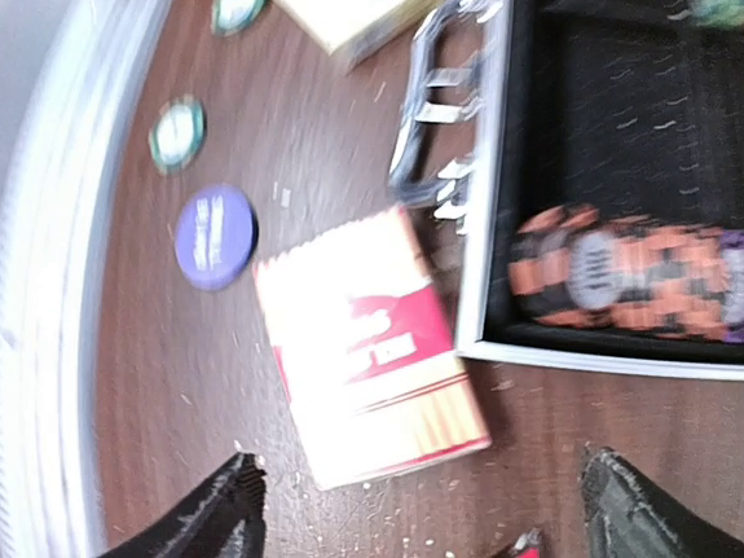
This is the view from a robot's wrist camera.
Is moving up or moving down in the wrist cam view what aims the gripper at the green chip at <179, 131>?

As shown by the wrist cam, the gripper reaches the green chip at <179, 131> in aim by moving up.

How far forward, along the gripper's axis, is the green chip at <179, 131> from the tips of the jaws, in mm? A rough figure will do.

The green chip at <179, 131> lies ahead of the gripper tips, along the gripper axis, by 155 millimetres.

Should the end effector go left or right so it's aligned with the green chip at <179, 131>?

Horizontally, the green chip at <179, 131> is offset from the gripper to the left.

